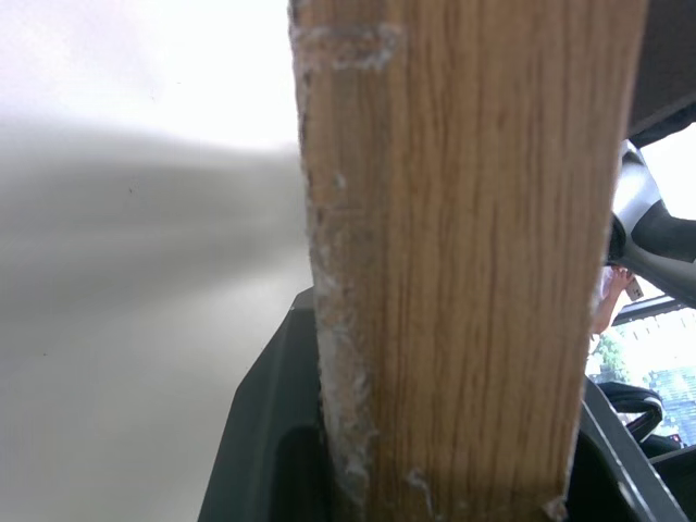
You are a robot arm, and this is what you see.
How much distance separates the camera from the point at (222, 126)? Roughly is fine. Tell me briefly.
Answer:
Looks like 23 centimeters.
How much distance separates the camera from the point at (596, 439)? Roughly is fine. Tell me briefly.
Answer:
Looks like 6 centimeters.
How much distance separates the camera from the point at (60, 156)? Roughly is fine. Tell me briefly.
Answer:
Looks like 15 centimeters.
How much distance separates the camera from the point at (216, 160)? Roughly is fine. Tell me briefly.
Answer:
Looks like 22 centimeters.
How much distance separates the camera from the point at (125, 159)? Roughly is fine. Tell me briefly.
Answer:
Looks like 18 centimeters.
How much distance separates the camera from the point at (151, 174)? Roughly is fine. Tell me briefly.
Answer:
Looks like 18 centimeters.
From this vantage point, how far off is the point at (108, 44)? Roughly is fine. Tell me briefly.
Answer:
Approximately 19 centimeters.
what is distance between the point at (596, 439) and the point at (108, 44)
Roughly is fine. Tell me briefly.
Answer:
Roughly 23 centimeters.
